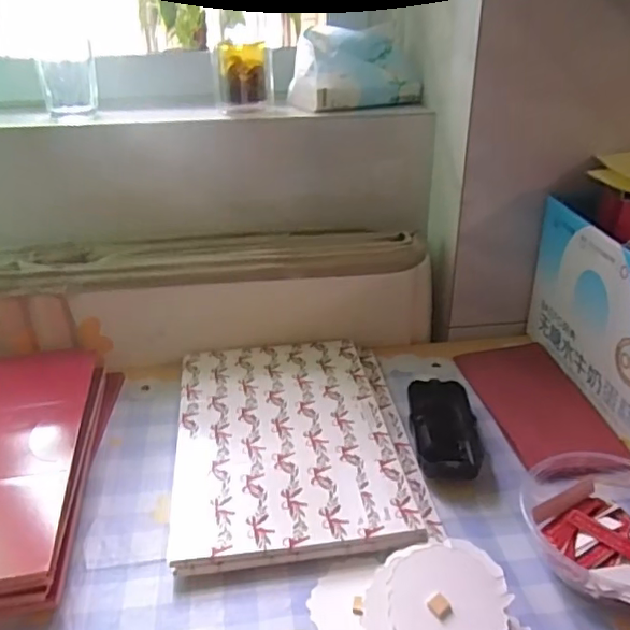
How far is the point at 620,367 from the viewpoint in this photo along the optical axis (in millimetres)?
502

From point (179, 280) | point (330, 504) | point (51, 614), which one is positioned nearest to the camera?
point (51, 614)

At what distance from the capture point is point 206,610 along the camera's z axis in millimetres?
384

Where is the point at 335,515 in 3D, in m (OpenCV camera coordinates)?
(0.015, 0.143, 0.431)

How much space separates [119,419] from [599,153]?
1.733 feet

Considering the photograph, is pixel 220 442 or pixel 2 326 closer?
pixel 220 442

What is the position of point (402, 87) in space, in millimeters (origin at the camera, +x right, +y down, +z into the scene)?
(97, -252, 670)

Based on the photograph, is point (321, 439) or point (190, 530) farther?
point (321, 439)

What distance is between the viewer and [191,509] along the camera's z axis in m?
0.441

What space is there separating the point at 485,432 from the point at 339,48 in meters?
0.427

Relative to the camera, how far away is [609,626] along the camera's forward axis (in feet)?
1.217

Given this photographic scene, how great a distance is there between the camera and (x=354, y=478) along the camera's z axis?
1.516 ft

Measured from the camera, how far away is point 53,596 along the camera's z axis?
38.4cm

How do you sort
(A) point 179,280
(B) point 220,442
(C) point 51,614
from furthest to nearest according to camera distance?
(A) point 179,280 → (B) point 220,442 → (C) point 51,614

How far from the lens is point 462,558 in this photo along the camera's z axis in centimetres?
38.2

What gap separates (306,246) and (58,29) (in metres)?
0.515

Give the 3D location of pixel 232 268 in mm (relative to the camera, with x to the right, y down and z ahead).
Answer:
(-81, -46, 594)

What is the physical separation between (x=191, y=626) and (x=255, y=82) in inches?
20.47

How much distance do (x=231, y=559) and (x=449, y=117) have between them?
458mm

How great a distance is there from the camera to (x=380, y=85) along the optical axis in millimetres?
655

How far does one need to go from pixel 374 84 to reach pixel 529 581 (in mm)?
500

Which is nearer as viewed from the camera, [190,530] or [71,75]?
[190,530]

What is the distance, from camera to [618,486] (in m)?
0.474
